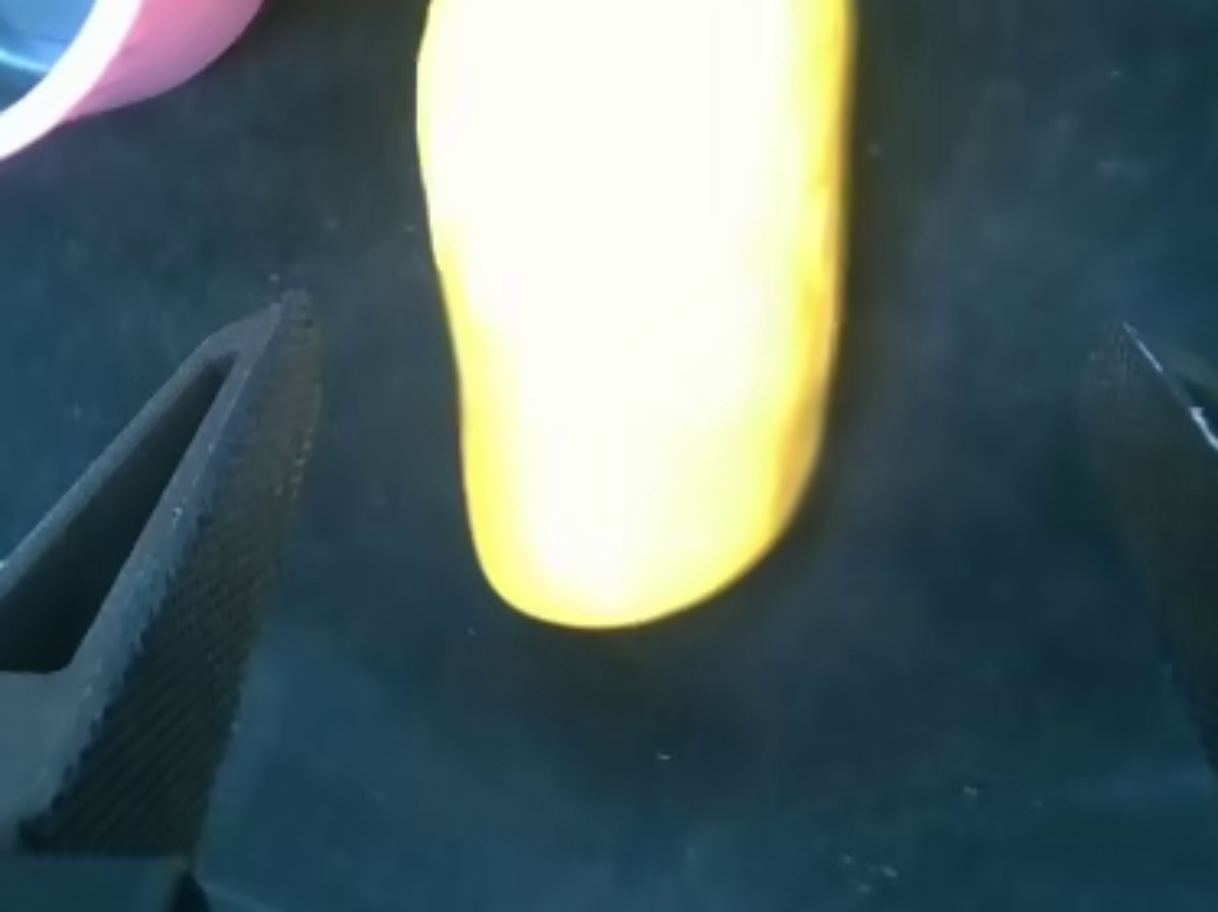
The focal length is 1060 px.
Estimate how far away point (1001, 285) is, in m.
0.17
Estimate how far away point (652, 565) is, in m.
0.15
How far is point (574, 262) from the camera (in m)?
0.13
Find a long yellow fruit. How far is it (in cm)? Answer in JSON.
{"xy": [636, 40], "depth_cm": 12.0}
